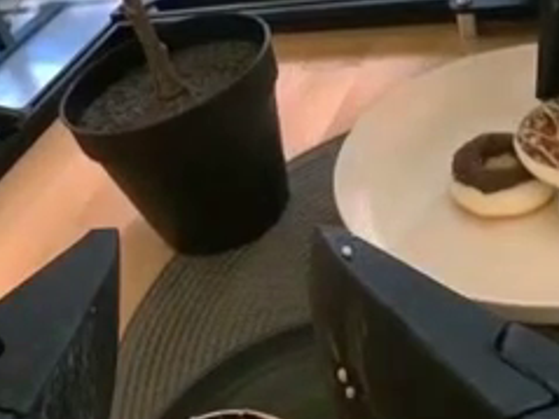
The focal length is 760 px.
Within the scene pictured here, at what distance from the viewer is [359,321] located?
0.298 feet

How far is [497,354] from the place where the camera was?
73mm

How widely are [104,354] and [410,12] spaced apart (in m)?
0.512

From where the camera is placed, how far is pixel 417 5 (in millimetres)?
556

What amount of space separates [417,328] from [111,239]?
0.041 metres

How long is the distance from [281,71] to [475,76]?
0.161 metres

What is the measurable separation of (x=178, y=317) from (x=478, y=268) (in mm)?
149

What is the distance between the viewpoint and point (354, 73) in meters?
0.540

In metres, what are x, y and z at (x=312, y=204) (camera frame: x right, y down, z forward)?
(0.016, -0.003, 0.442)

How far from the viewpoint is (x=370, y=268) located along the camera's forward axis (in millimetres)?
93

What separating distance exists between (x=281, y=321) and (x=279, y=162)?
92 millimetres

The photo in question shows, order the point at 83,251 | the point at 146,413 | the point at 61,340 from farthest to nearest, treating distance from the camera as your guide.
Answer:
1. the point at 146,413
2. the point at 83,251
3. the point at 61,340

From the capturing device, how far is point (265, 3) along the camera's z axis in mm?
634

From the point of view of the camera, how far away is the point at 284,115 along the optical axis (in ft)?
1.714

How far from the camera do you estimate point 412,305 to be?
0.083 meters

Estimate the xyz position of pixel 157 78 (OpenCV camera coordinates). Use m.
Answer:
(-0.066, -0.070, 0.397)

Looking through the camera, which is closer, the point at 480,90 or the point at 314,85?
the point at 480,90

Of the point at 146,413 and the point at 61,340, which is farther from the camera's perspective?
the point at 146,413

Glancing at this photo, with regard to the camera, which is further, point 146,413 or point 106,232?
point 146,413

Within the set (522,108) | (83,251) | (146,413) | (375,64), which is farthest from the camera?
(375,64)

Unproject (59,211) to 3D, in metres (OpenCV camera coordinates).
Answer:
(-0.151, 0.002, 0.505)

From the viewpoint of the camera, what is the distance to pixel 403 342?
0.264ft

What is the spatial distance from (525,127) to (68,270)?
32.3 centimetres
